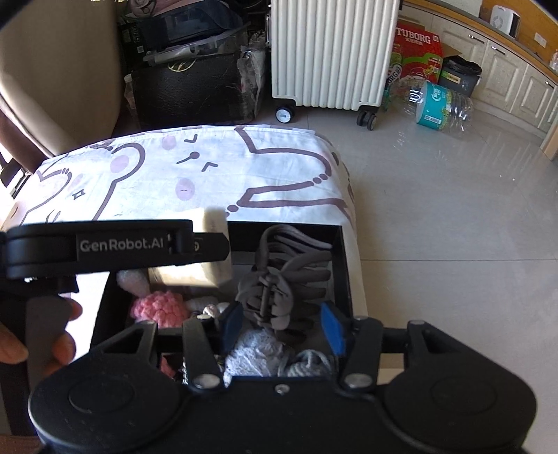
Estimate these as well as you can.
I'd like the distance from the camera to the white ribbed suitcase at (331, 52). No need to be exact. 572 millimeters.
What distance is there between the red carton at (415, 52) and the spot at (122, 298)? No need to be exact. 1163 millimeters.
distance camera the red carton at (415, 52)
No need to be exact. 722 millimeters.
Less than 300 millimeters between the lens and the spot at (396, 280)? No.
